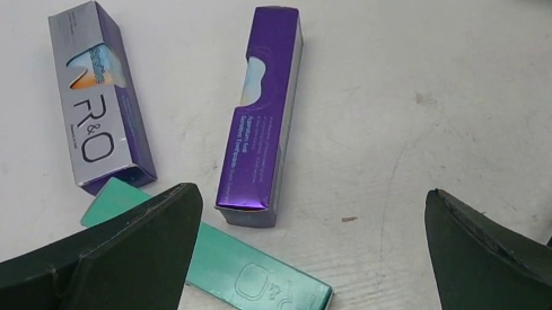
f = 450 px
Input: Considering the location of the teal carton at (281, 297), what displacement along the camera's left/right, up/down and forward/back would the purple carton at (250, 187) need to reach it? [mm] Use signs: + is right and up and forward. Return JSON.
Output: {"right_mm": 26, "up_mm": -68, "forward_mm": -34}
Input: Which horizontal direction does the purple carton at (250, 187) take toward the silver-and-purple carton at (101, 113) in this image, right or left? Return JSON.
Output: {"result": "left"}
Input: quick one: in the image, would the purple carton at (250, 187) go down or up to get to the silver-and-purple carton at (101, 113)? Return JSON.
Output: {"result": "up"}
